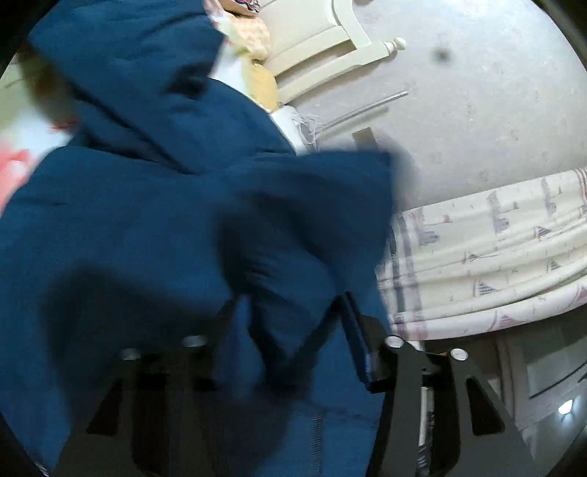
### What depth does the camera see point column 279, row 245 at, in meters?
0.123 m

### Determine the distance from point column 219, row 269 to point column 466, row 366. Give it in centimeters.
12.7 cm

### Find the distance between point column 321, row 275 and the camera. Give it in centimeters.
12.8 cm

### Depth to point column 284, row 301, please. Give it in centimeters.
11.7 cm

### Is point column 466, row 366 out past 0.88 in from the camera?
Yes

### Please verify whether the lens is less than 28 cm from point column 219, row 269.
Yes

